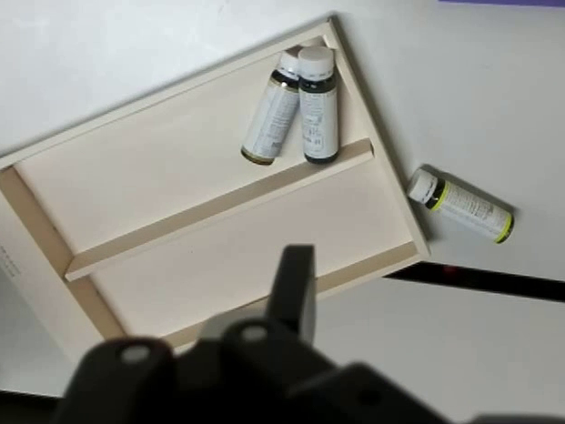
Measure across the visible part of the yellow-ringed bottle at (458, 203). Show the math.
True size ≈ 8.2 cm
Edge pixels: (411, 180), (511, 230)
Size in pixels = √((511 − 411)² + (230 − 180)²) = 112 px
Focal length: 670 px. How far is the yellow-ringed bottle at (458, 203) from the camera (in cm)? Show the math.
Distance = focal length × true size / size in pixels = 670 × 8.2 / 112 = 49.1 cm
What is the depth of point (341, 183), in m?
0.48
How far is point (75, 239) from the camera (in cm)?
49.4
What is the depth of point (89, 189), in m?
0.48
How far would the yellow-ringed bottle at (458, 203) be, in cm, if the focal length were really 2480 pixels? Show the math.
Distance = focal length × true size / size in pixels = 2480 × 8.2 / 112 = 181.6 cm
